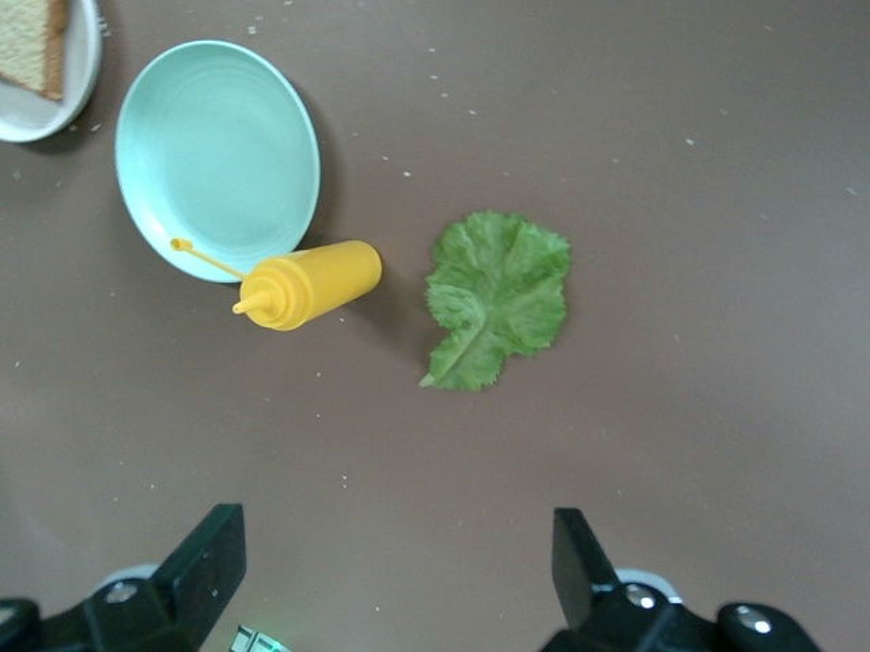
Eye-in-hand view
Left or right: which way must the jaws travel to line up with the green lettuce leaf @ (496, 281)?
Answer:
Pretty sure it's right.
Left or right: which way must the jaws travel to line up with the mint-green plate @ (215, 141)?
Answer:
Pretty sure it's left.
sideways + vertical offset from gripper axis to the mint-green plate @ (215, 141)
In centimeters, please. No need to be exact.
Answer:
It's 18 centimeters left and 19 centimeters up in the gripper's frame.
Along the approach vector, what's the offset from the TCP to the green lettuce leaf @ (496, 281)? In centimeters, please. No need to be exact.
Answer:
About 27 centimeters, forward only.
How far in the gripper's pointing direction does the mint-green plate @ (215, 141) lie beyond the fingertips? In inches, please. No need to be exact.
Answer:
13 inches forward.
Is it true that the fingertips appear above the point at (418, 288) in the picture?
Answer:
No.
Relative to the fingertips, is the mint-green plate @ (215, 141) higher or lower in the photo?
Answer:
The mint-green plate @ (215, 141) is higher in the photo.
